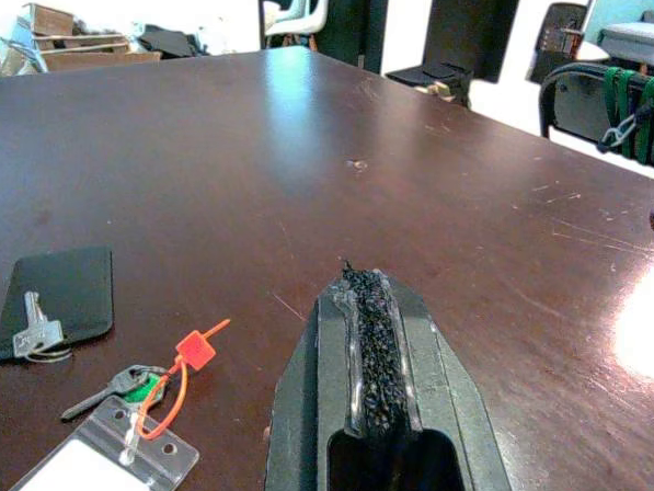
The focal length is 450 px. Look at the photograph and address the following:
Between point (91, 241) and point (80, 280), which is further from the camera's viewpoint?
point (91, 241)

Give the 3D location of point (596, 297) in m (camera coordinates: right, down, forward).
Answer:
(0.184, 0.035, 0.307)

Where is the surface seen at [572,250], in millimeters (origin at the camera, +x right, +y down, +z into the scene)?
(193, 4, 353)

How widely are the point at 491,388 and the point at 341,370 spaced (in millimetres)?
197

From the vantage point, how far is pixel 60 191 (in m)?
0.411

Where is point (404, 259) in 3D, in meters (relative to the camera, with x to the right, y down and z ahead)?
(0.058, 0.010, 0.337)

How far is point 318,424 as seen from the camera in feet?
0.218

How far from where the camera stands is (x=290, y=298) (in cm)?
29.6

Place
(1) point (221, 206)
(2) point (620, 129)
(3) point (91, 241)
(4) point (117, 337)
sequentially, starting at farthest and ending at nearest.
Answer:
(2) point (620, 129)
(1) point (221, 206)
(3) point (91, 241)
(4) point (117, 337)

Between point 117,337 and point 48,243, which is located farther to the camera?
point 48,243

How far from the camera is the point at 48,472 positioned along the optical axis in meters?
0.196

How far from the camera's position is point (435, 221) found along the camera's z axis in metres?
0.383

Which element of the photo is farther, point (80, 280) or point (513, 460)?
point (80, 280)

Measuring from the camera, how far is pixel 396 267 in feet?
1.078

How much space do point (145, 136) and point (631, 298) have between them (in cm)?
50.5

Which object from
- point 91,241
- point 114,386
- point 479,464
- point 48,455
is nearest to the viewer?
point 479,464

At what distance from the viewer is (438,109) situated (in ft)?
2.099

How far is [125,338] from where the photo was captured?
0.263m

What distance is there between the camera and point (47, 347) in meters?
0.251

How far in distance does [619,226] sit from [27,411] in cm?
44.6

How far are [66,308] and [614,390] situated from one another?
0.324 m

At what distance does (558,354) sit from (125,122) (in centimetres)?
54.1

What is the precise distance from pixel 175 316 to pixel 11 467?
108 mm
